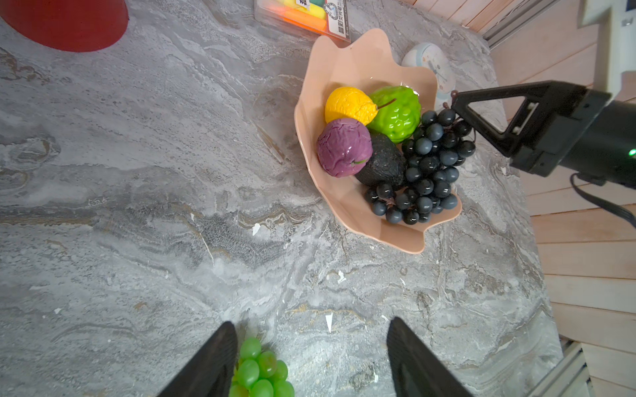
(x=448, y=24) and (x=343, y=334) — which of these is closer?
(x=343, y=334)

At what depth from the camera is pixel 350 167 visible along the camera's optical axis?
0.227m

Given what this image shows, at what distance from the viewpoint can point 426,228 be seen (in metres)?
0.279

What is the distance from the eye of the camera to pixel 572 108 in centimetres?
18.5

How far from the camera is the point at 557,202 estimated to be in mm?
526

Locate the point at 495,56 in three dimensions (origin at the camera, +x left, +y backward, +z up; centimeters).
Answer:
(-49.7, -60.2, 37.5)

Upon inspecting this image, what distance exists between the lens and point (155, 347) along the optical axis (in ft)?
0.622

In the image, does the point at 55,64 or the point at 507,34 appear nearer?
the point at 55,64

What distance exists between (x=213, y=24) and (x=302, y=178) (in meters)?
0.194

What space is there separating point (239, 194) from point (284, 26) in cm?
22.4

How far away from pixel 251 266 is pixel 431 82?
0.326 meters

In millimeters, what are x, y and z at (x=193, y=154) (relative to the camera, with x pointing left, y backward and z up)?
(120, -226, 48)

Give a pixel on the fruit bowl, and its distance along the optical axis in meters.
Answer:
[344, 55], 0.268 meters

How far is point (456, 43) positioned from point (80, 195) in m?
0.677

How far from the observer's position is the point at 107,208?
0.191 meters

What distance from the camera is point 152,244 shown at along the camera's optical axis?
20.0 cm

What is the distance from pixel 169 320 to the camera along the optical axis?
0.197 metres

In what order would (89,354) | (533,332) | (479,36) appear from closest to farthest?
(89,354) < (533,332) < (479,36)
